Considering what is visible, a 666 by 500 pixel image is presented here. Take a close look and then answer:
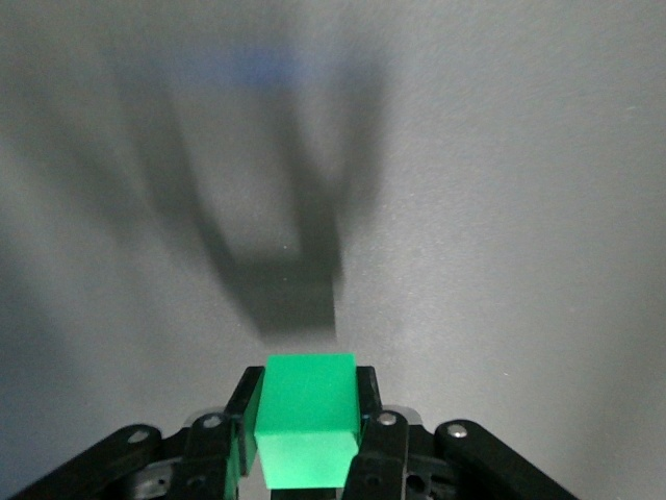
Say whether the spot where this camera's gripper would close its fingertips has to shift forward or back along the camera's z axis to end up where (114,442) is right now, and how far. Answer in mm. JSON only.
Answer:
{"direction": "back", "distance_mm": 57}

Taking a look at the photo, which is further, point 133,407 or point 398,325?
point 133,407

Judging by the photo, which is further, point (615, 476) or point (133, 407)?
point (615, 476)

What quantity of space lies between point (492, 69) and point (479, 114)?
0.015m

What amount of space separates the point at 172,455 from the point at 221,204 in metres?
0.087

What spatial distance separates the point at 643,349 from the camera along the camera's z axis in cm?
20.9

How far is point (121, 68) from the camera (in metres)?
0.129

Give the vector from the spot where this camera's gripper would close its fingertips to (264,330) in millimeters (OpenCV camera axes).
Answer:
(-23, -26, 26)

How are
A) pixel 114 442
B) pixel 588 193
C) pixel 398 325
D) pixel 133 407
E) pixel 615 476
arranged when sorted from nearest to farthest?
pixel 114 442, pixel 588 193, pixel 398 325, pixel 133 407, pixel 615 476

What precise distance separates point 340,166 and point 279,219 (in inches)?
1.27

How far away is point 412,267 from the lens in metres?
0.175

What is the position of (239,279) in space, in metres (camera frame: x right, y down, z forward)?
(-0.042, 0.011, 0.174)

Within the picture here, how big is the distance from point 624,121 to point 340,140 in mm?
104

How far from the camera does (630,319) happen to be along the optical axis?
19.8cm

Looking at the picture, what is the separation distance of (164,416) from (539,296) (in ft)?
0.664

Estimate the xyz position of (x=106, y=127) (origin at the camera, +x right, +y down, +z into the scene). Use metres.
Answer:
(-0.079, -0.044, 0.138)

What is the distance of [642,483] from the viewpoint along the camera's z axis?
280mm

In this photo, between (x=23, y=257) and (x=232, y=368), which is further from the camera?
(x=232, y=368)

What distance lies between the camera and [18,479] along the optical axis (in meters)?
0.240

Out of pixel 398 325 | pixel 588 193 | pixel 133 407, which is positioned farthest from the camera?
pixel 133 407

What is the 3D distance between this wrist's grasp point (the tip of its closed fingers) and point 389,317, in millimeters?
54

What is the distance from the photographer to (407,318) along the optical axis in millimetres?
190

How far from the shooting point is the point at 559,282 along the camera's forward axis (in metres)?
0.183

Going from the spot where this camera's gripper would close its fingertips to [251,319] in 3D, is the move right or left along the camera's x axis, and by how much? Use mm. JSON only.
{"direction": "left", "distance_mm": 29}

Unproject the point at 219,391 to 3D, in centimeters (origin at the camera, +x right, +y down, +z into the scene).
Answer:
(-6.1, 7.1, 21.0)

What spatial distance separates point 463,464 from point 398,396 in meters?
0.123

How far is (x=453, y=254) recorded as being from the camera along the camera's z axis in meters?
0.173
